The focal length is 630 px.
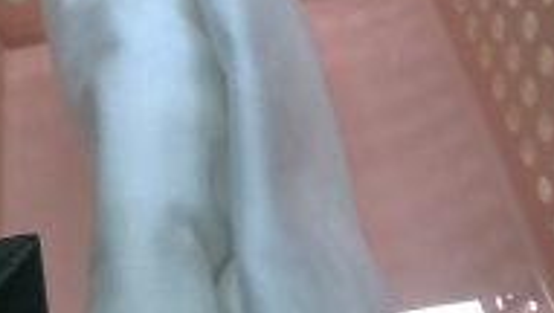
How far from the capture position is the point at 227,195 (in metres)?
0.161

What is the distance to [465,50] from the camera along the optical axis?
26.3 cm

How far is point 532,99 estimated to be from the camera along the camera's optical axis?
0.714 feet

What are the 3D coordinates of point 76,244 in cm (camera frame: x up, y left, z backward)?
(-3.4, 7.5, -23.3)

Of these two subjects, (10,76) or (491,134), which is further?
(10,76)

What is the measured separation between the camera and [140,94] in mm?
165

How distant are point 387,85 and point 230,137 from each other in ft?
0.422

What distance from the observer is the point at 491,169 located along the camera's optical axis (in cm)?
24.3

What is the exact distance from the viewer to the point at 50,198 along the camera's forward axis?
9.61 inches

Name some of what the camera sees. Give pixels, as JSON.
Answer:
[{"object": "bunched white cloth", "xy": [227, 268]}]

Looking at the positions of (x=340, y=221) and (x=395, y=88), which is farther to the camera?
(x=395, y=88)

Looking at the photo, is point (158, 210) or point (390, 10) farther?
point (390, 10)

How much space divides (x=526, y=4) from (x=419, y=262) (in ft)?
0.309

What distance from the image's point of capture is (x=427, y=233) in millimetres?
231

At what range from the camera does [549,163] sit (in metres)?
0.209

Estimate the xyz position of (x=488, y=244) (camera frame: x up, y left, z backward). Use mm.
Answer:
(-32, -77, -227)

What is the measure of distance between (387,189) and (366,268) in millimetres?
77

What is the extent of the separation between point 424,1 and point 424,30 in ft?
0.056
